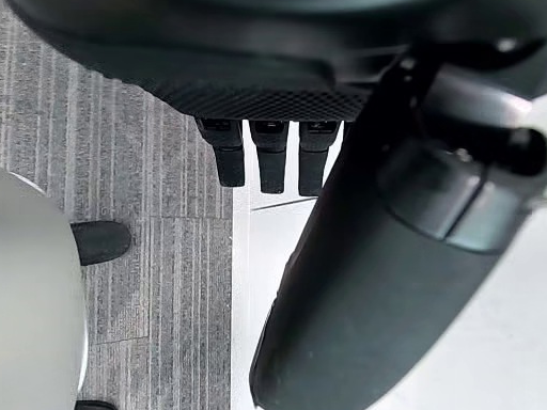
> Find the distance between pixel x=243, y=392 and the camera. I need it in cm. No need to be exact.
58 cm.
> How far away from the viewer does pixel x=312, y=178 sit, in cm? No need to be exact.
15 cm.
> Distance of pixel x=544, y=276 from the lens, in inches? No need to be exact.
6 in.
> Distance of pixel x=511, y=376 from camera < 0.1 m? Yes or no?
No.
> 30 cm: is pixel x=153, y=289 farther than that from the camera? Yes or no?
Yes.
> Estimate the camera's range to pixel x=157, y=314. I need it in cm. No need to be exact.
59 cm.
